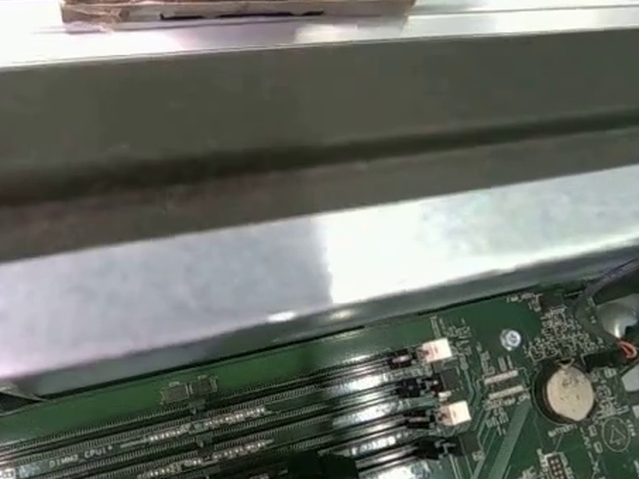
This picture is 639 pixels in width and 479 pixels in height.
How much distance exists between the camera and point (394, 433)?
18.7 cm

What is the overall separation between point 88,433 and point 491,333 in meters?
0.14

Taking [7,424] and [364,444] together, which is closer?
[7,424]

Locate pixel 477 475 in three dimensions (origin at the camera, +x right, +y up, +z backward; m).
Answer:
(0.055, -0.083, -0.194)

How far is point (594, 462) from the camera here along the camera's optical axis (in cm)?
20.9

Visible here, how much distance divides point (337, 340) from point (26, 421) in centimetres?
10.0

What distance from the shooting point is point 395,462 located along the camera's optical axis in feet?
0.61

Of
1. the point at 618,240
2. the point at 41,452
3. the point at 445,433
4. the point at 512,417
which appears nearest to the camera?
the point at 618,240

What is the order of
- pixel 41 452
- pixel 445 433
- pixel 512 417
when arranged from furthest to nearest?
pixel 512 417, pixel 445 433, pixel 41 452

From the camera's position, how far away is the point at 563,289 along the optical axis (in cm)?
22.5

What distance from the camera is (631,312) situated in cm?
25.0

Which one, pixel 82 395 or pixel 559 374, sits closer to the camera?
pixel 82 395

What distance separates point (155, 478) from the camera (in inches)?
6.41

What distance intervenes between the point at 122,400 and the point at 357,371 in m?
0.08

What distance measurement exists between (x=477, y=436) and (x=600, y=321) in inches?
2.85

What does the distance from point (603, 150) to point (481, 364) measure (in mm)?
174

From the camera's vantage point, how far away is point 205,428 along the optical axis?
0.562ft

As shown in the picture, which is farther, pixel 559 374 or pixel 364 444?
pixel 559 374

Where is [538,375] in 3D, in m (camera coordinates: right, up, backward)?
(0.082, -0.051, -0.212)

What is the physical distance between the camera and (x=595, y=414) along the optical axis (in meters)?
0.22

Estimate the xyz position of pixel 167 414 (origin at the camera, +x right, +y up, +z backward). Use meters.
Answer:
(-0.047, -0.055, -0.169)

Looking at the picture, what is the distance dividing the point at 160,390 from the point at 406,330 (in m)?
0.09

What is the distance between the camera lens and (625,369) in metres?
0.24
